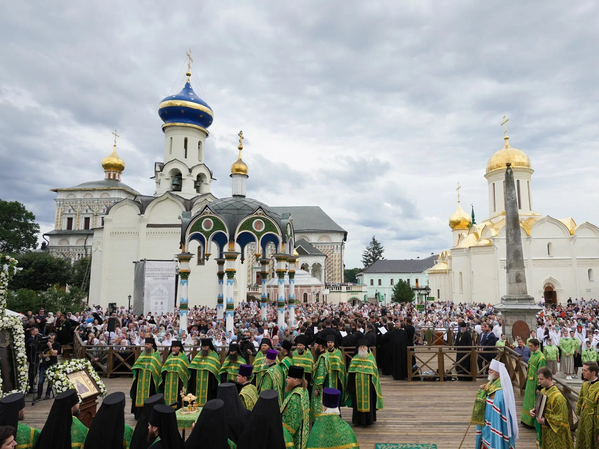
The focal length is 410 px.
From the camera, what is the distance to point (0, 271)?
35.3 ft

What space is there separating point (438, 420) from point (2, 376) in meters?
9.33

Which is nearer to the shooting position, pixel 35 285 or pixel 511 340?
pixel 511 340

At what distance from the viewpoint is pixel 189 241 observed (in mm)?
16521

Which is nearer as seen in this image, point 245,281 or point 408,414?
point 408,414

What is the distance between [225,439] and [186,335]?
10.1 m

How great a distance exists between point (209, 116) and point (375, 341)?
86.8 feet

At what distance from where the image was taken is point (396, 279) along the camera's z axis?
73190 mm

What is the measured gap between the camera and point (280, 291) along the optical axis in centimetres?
1671

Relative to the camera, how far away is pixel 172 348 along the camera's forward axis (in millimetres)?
7589

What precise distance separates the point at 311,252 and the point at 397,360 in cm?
4147

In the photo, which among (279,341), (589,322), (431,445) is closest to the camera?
(431,445)

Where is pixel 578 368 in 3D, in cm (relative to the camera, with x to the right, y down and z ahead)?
(964, 500, 1290)

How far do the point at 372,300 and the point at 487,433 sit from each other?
189 feet

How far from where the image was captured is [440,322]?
786 inches

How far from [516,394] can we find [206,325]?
10.2 m

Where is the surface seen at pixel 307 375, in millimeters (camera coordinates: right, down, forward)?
(169, 2617, 7030)

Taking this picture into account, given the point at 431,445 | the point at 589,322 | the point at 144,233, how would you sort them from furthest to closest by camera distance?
1. the point at 144,233
2. the point at 589,322
3. the point at 431,445

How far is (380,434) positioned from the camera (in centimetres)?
662

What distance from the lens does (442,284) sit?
43.6m

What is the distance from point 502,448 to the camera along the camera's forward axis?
4.78 metres

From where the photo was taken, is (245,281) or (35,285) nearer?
(245,281)

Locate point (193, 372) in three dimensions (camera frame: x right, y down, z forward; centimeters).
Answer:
(-186, 269, 762)
